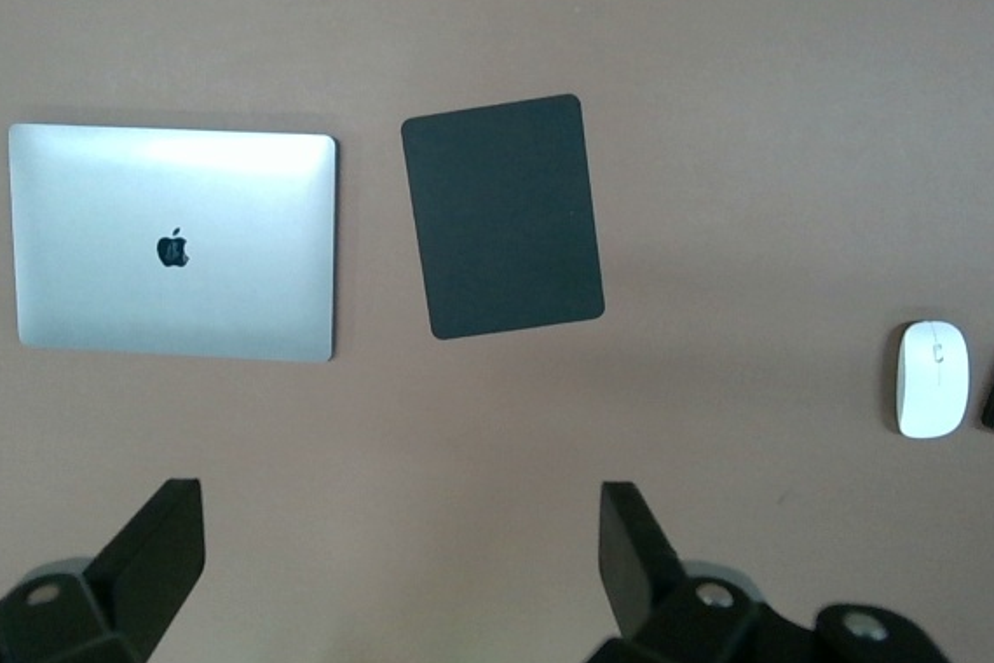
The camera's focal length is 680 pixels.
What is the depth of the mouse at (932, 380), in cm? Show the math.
Real size ~ 10.9 cm
Edge pixels: (932, 321), (932, 437)
Size in pixels = 437 - 321 = 116 px
Depth = focal length * real size / size in pixels = 680 * 10.9 / 116 = 63.9 cm
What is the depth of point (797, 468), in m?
0.652
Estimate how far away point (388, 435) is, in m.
0.656
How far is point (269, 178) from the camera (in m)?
0.617
